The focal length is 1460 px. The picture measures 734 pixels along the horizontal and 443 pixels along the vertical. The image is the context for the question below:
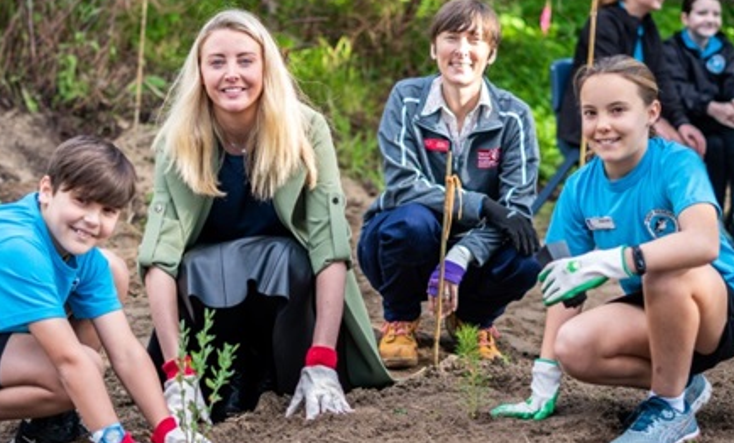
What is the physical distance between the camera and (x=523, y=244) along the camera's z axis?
5.05m

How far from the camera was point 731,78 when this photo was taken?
26.8 feet

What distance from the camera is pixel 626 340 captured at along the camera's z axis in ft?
13.2

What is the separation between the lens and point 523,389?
4.73m

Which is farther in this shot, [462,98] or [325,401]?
[462,98]

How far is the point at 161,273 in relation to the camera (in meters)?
4.49

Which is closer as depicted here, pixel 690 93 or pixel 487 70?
pixel 690 93

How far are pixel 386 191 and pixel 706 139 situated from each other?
343 centimetres

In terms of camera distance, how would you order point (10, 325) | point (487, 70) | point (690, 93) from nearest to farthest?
point (10, 325) < point (690, 93) < point (487, 70)

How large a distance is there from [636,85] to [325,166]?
1.11 m

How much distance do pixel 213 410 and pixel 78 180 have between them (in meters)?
1.23

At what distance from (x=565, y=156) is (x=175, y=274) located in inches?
153

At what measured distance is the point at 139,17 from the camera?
8.71 meters

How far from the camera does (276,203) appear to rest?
4599 millimetres

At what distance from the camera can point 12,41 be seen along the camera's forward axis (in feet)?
26.9

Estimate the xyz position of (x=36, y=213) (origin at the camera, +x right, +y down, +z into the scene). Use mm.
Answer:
(-869, -20, 3832)

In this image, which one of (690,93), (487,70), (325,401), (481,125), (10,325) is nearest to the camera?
(10,325)

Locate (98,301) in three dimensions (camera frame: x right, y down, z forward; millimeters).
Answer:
(-736, 220, 3998)

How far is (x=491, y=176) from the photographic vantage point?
5.28 meters

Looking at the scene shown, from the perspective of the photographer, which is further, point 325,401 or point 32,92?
point 32,92

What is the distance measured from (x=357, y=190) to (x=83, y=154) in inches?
180

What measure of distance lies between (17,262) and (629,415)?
1828 millimetres

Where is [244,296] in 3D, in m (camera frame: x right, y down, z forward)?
(-0.38, 0.23, 4.51)
